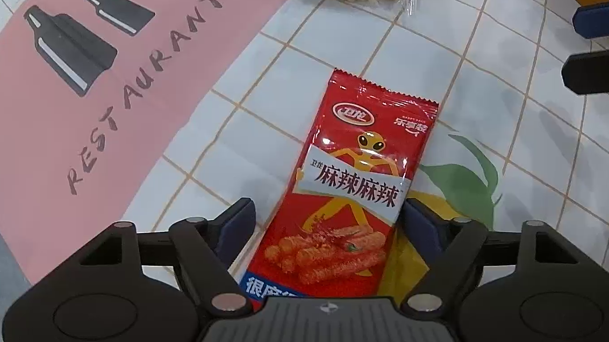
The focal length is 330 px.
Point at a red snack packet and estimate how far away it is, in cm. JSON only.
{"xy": [324, 244], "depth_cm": 14.1}
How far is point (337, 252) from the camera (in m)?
0.14
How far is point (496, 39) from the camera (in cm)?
19.6
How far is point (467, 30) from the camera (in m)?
0.20
